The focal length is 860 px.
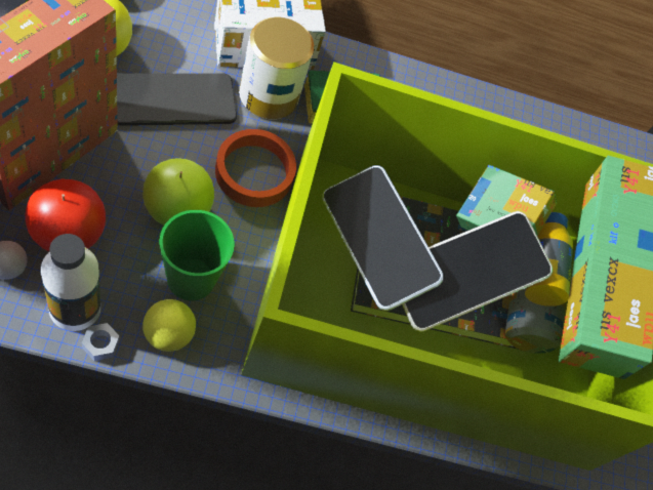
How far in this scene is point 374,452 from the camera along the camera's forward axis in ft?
5.737

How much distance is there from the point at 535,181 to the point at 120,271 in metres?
0.480

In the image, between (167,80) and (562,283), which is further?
(167,80)

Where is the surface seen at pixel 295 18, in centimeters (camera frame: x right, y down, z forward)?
(-3.7, -27.3, 104.6)

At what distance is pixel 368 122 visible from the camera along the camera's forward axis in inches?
38.15

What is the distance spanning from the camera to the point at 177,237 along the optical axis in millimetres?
912

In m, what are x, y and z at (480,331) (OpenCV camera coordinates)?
(0.174, 0.098, 0.969)

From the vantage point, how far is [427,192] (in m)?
1.064

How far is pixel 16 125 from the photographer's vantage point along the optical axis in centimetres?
83.8

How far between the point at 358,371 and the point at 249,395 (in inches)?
5.44

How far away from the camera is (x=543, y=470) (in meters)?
0.938

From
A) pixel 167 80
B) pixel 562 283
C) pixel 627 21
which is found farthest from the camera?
pixel 627 21

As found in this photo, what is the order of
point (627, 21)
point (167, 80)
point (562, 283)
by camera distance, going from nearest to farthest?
point (562, 283) → point (167, 80) → point (627, 21)

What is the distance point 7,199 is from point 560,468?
66.3cm

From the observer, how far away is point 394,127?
967mm

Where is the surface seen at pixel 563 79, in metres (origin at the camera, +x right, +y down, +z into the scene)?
(0.404, -0.282, 1.459)

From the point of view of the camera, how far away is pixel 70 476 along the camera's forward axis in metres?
1.614

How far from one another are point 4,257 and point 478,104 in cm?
62.3

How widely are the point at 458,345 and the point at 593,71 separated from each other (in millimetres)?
672

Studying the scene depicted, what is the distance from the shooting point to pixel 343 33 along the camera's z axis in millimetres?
1475

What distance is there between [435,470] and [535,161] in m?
0.968
